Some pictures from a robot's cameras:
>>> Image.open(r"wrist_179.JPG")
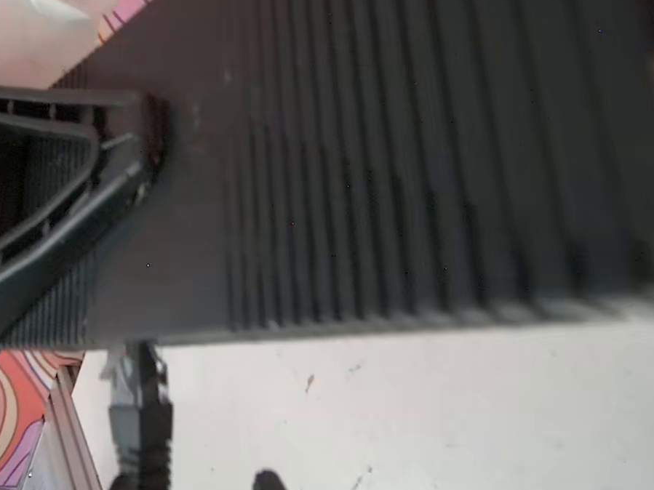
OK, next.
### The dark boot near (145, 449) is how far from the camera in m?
0.094

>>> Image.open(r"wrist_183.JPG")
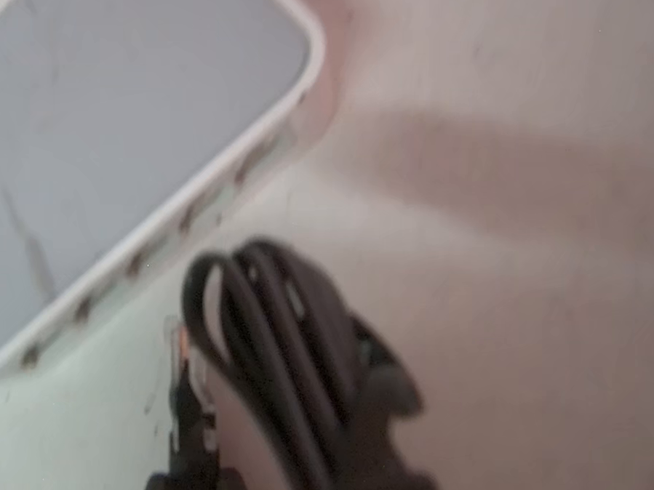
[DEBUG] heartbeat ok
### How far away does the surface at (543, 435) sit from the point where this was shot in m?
0.097

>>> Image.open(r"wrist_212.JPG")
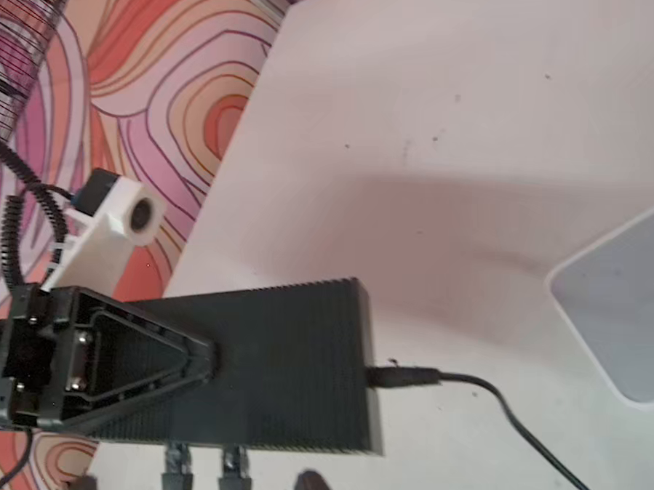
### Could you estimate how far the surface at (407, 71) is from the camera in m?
0.455

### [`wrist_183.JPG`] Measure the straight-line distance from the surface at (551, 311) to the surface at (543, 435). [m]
0.020

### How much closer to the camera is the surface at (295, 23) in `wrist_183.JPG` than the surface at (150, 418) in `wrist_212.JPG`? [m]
0.134

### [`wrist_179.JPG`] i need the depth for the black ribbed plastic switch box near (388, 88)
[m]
0.063

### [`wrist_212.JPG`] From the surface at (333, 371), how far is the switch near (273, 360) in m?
0.027

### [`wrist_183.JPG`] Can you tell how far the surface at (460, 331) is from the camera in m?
0.101

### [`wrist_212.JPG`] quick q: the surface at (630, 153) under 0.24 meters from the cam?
No.

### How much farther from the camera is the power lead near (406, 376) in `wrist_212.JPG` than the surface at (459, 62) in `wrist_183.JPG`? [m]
0.117

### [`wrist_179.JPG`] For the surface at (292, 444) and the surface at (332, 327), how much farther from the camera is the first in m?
0.240

